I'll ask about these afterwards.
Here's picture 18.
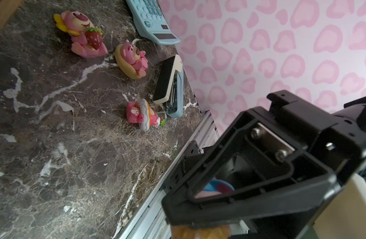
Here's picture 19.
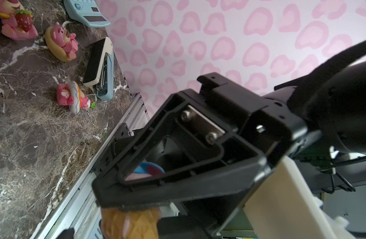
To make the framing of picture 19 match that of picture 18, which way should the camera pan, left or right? left
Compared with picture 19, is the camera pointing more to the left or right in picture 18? left
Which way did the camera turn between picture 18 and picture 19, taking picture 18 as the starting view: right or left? right
